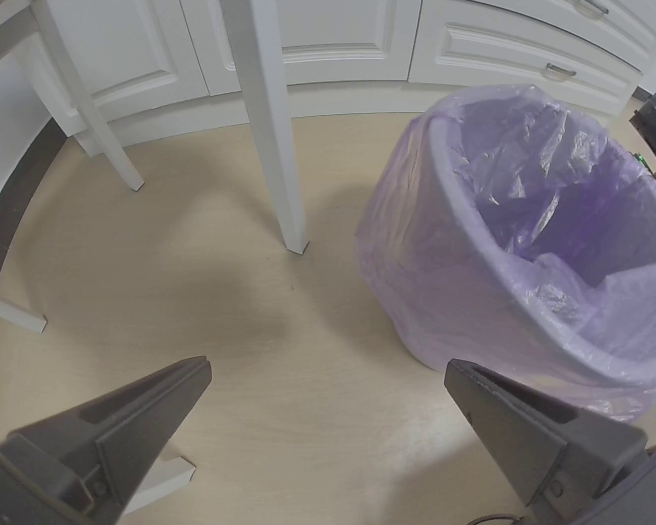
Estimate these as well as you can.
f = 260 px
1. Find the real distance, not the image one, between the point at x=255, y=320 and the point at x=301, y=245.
118 mm
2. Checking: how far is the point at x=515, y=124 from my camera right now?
169 mm
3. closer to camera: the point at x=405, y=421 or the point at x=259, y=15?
the point at x=259, y=15
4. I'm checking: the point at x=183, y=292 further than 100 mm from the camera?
yes
